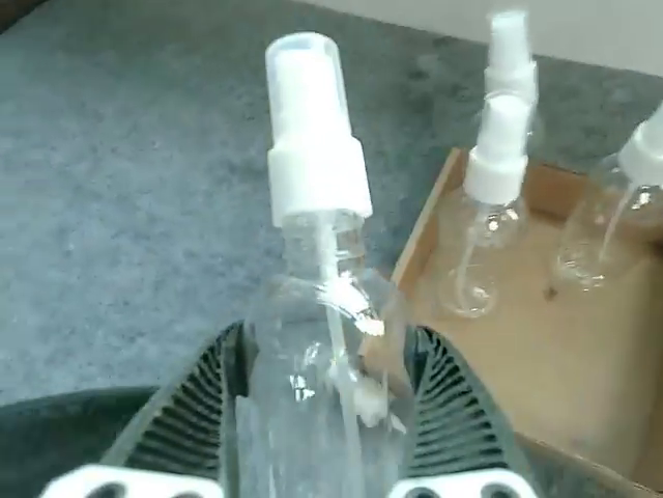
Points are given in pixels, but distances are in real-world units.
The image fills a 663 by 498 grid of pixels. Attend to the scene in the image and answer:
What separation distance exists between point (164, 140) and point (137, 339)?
0.181 meters

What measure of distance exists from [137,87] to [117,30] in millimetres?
108

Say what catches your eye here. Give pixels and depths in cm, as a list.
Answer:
- bottle [316,206]: 10.4 cm

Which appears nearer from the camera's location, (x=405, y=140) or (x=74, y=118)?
(x=405, y=140)

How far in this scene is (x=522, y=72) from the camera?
0.691 feet

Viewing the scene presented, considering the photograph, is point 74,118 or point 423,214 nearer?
point 423,214

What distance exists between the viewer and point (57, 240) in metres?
0.363

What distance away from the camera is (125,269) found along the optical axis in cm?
34.0

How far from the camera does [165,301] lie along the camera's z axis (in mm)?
321

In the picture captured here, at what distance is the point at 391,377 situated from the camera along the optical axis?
0.348 feet

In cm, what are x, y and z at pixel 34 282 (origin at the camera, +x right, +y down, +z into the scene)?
(-22.7, 2.4, 34.5)

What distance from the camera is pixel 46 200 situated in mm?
386

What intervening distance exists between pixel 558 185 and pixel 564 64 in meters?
0.152

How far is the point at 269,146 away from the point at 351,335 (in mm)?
306

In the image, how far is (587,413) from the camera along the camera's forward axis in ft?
0.811

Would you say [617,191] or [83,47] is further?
[83,47]

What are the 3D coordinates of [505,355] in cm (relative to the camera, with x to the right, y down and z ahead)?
(9.3, 6.1, 26.9)

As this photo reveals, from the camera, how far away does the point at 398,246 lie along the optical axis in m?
0.317
